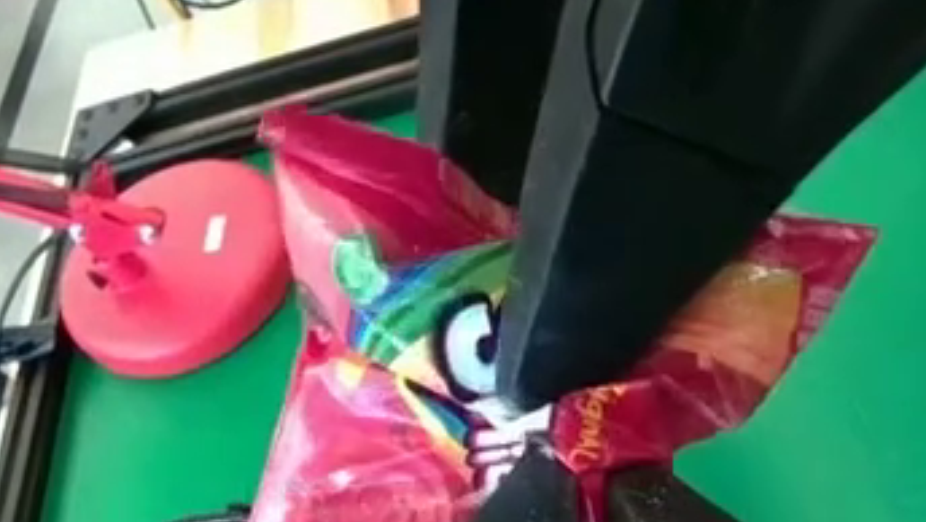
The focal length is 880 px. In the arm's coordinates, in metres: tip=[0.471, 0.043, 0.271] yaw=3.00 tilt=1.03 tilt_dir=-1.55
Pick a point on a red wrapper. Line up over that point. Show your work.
Red wrapper: pixel (380, 418)
Spot straight below the gripper: (588, 480)
Offset right in the picture ≈ -0.028 m
Offset up in the picture ≈ 0.010 m
Picture right, in the arm's axes = (cos(yaw), sin(yaw)) = (cos(3.00), sin(3.00)) = (-0.990, 0.141)
Picture up, in the arm's axes = (-sin(yaw), cos(yaw)) = (-0.141, -0.990)
Move = offset right * picture right + offset up * picture up = -0.028 * (-0.990, 0.141) + 0.010 * (-0.141, -0.990) = (0.026, -0.014) m
New position = tip + move = (0.471, 0.043) + (0.026, -0.014) = (0.497, 0.029) m
Distance to move = sqrt(0.026^2 + (-0.014)^2) = 0.030 m
Lined up to begin with (within 0.02 m)? 0.030 >= 0.02, so no
